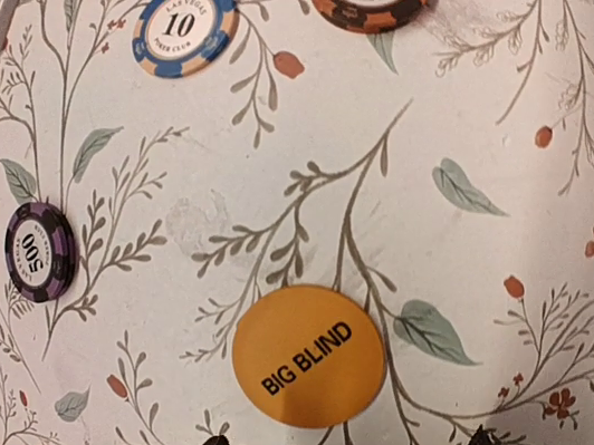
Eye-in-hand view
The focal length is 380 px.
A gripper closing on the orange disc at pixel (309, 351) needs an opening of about 4.8 centimeters.
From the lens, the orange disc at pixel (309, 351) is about 11.4 centimeters away.
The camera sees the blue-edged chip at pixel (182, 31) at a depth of 10.7 centimeters.
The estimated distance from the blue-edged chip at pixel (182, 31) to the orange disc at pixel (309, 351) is 11.7 centimeters.
